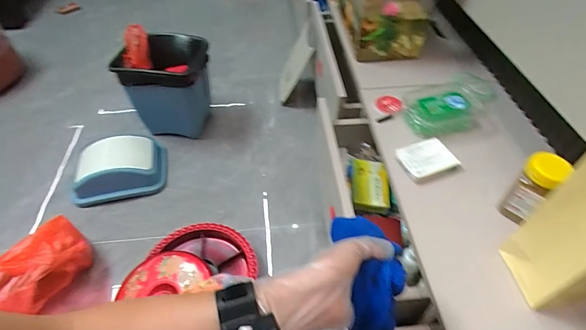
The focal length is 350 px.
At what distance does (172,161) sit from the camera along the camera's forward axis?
121.2 centimetres

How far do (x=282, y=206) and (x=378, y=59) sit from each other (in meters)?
0.517

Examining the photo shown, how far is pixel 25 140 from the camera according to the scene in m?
1.400

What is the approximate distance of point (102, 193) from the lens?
3.506 feet

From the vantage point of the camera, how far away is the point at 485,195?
64.9cm

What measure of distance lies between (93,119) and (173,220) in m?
0.680

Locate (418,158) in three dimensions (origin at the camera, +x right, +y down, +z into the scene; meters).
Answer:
(0.243, -0.012, 0.679)

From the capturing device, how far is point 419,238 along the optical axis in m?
0.678

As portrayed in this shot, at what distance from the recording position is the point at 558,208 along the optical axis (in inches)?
17.89

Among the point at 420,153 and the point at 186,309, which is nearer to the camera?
the point at 186,309

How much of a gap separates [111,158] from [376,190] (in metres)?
0.798

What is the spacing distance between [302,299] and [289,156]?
90.4 cm

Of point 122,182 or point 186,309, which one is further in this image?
point 122,182

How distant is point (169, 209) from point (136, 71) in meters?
0.440

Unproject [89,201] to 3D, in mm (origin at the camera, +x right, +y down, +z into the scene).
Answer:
(-623, 111, 1069)

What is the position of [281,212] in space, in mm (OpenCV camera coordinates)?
(-34, 142, 1045)

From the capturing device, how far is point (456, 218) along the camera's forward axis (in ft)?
2.144

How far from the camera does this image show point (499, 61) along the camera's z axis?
84.1 cm

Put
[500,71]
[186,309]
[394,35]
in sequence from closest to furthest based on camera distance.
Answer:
[186,309] < [500,71] < [394,35]

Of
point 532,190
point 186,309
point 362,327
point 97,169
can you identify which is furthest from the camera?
point 97,169

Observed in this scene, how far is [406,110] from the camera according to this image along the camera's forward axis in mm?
786

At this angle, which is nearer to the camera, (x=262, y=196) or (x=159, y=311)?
(x=159, y=311)

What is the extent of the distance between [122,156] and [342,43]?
2.651 ft
